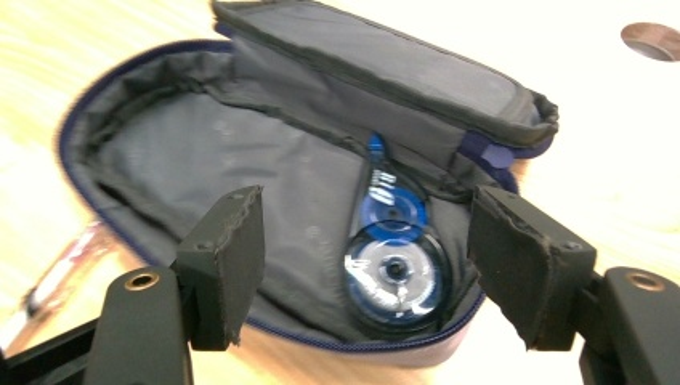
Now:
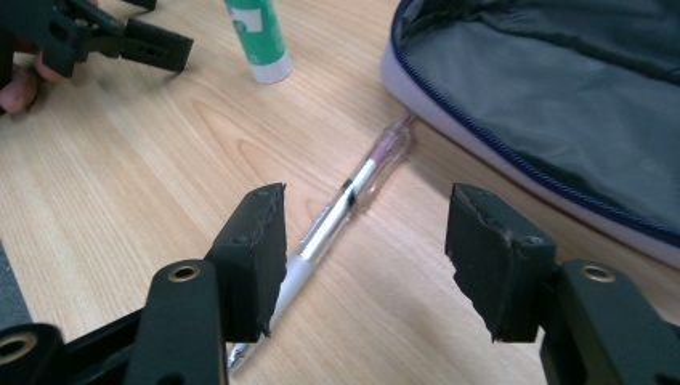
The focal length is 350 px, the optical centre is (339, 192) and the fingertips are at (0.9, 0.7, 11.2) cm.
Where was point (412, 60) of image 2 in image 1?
[113, 149]
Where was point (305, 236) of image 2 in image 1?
out of view
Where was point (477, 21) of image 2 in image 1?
[204, 93]
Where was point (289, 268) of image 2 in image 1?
out of view
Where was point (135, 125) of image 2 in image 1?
out of view
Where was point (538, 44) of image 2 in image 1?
[254, 115]
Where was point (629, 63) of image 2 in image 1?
[318, 132]
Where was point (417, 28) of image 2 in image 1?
[136, 108]
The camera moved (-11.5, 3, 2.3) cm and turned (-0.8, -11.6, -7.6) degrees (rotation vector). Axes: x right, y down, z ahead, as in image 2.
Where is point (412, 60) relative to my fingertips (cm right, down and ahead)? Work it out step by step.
In image 1: (113, 149)
Lens distortion: small
Corrected for the turn = (113, 149) rotated by (0.8, 11.6, 7.6) degrees = (209, 126)
Shift in x = 209 - 412 = -203 px
Pixels from centre = 209 - 339 = -130 px
Depth = (focal length * move right - pixels from centre * move ahead) / shift = (350 * (-11.5) - (-130) * 2.3) / (-203) = (-4025 - (-299)) / (-203) = -3726 / (-203) = 18.4 cm
Right of the camera = (x - centre x) * depth / focal length = (412 - 339) * 18.4 / 350 = 3.8 cm
Down from the camera = (y - centre y) * depth / focal length = (60 - 192) * 18.4 / 350 = -6.9 cm
Offset = (right, down, depth) - fingertips = (3.8, -6.9, 18.4) - (0.9, 0.7, 11.2) = (2.9, -7.6, 7.2) cm
Would closing now pinch that exact spot? no
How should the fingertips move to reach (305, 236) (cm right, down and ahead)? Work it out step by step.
In image 1: out of view, so can't triangulate
Depth: about 15.3 cm
Right of the camera = (x - centre x) * depth / focal length = (305 - 339) * 15.3 / 350 = -1.5 cm
Down from the camera = (y - centre y) * depth / focal length = (236 - 192) * 15.3 / 350 = 1.9 cm
Offset = (right, down, depth) - fingertips = (-1.5, 1.9, 15.3) - (0.9, 0.7, 11.2) = (-2.4, 1.2, 4.1) cm
Would closing now pinch that exact spot? no
